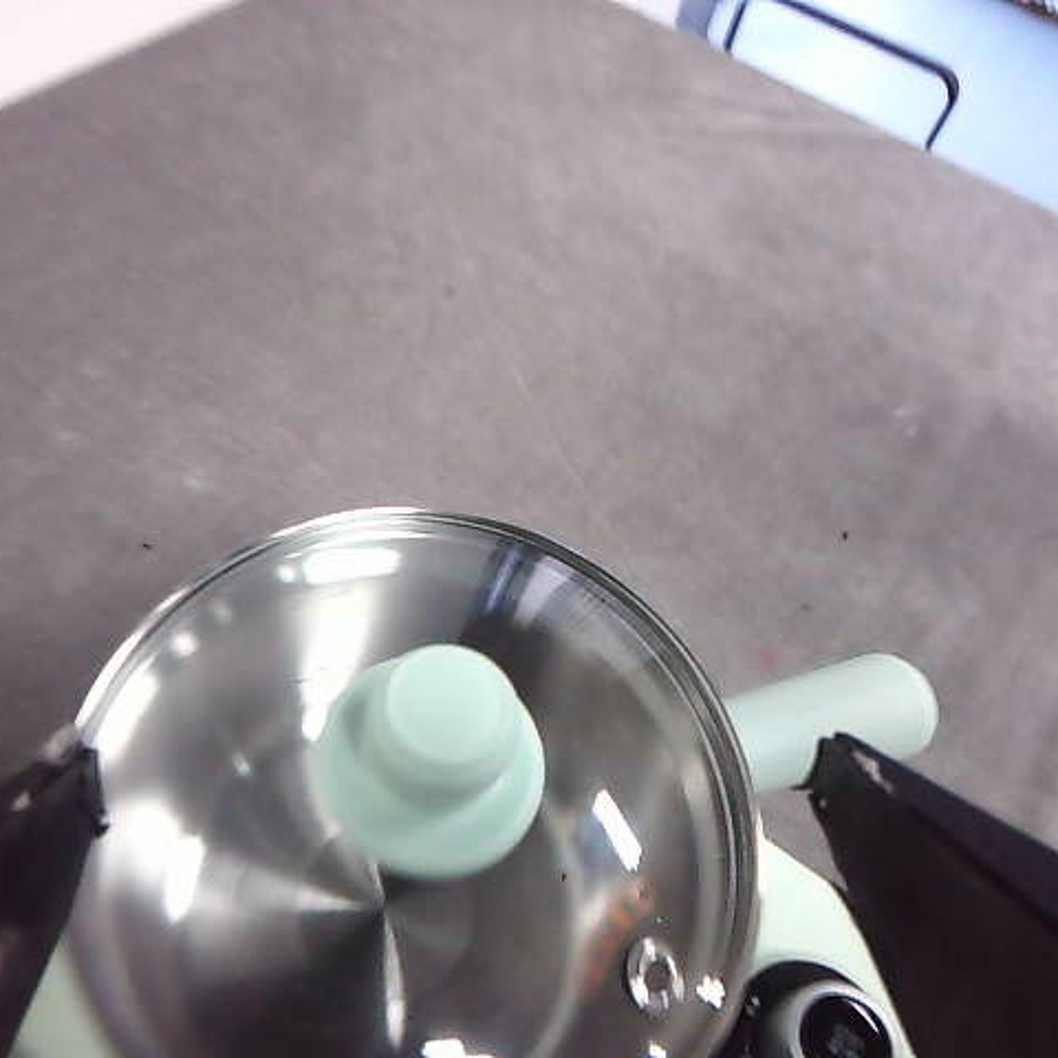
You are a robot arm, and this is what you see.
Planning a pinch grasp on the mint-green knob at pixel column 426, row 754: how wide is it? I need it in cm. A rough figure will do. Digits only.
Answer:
4
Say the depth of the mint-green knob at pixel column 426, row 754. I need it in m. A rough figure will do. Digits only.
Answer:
0.19
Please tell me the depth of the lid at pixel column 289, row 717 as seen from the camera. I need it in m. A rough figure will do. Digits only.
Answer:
0.23
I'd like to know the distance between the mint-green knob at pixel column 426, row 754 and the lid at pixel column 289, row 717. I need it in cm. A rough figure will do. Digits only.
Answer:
5
